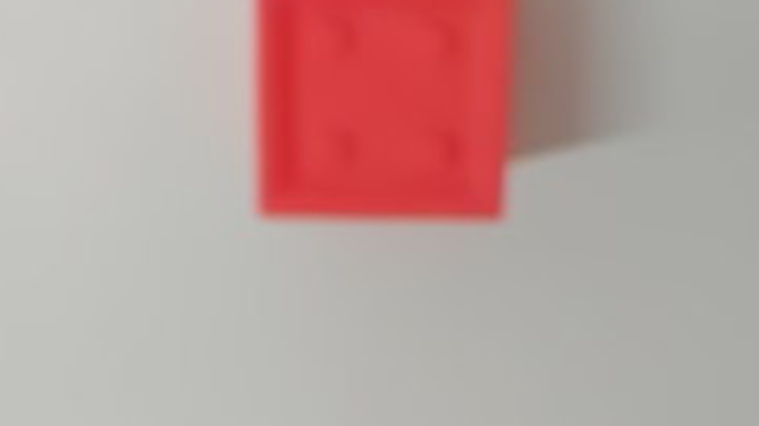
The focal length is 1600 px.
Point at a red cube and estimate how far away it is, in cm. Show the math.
Pixel: (385, 39)
Opposite edges: (261, 79), (509, 79)
Apparent size = 509 - 261 = 248 px
Actual size ≈ 5.3 cm
Depth = focal length × actual size / apparent size = 1600 × 5.3 / 248 = 34.2 cm
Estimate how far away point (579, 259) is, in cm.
40.2
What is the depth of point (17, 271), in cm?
40.5
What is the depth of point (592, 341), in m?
0.41
